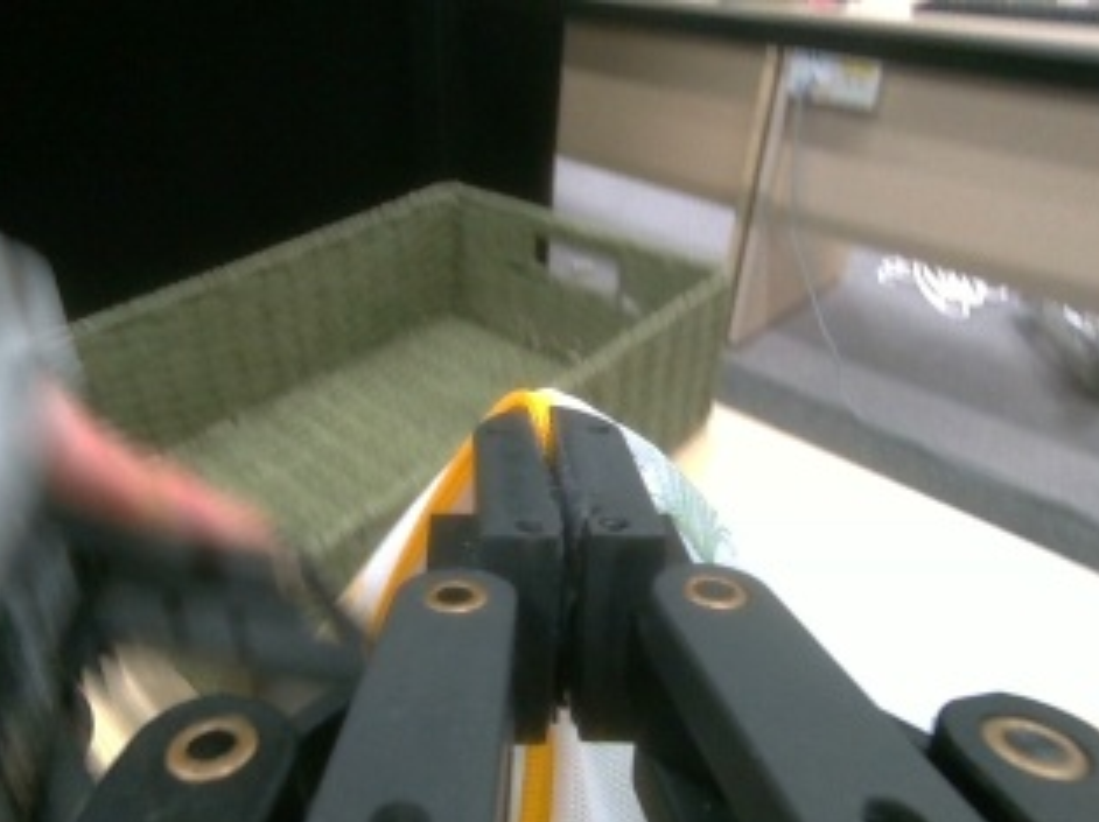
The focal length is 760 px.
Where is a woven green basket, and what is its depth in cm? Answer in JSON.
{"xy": [309, 369], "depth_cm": 58.2}
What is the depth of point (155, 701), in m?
0.374
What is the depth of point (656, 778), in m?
0.072
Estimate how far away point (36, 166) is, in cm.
68.9
